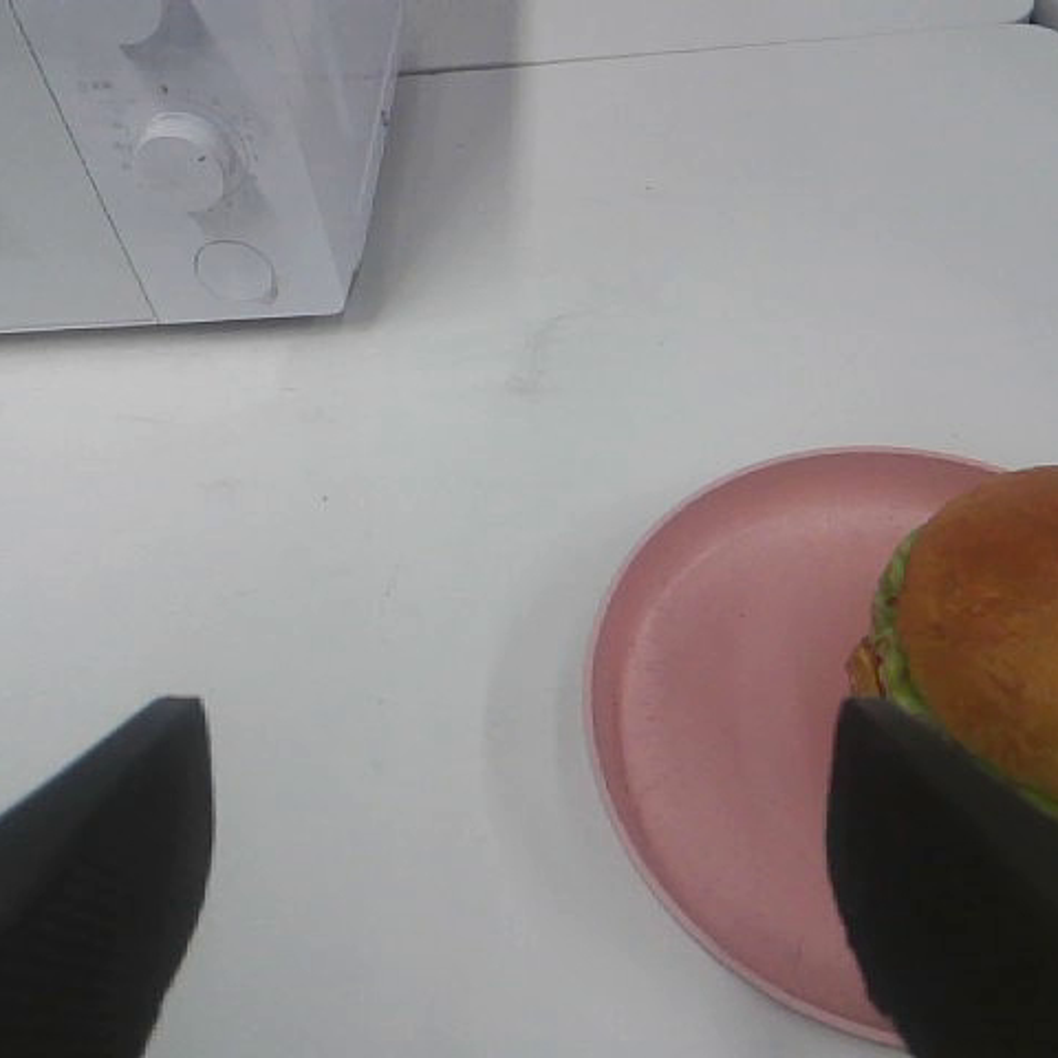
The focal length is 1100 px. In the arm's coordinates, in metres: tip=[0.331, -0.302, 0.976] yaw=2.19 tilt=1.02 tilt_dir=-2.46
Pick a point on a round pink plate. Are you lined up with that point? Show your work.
Round pink plate: at (721, 662)
Going straight down, the gripper lands: below the picture
Offset right in the picture ≈ 0.053 m
Offset up in the picture ≈ 0.140 m
Picture right, in the arm's axes = (cos(yaw), sin(yaw)) = (cos(2.19), sin(2.19)) = (-0.580, 0.814)
Picture up, in the arm's axes = (-sin(yaw), cos(yaw)) = (-0.814, -0.580)
Move = offset right · picture right + offset up · picture up = 0.053 · (-0.580, 0.814) + 0.140 · (-0.814, -0.580) = (-0.145, -0.038) m
New position = tip + move = (0.331, -0.302) + (-0.145, -0.038) = (0.186, -0.340) m
Length of the move = √((-0.145)² + (-0.038)²) = 0.150 m
Lined up (within 0.02 m)? 0.150 ≥ 0.02, so no
